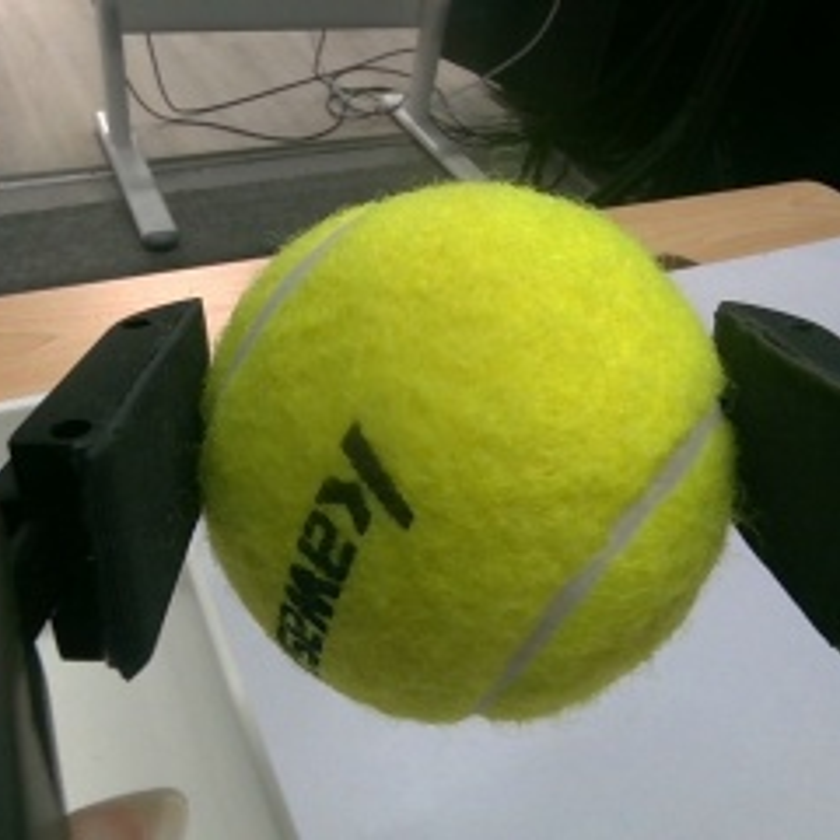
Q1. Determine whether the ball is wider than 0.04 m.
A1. yes

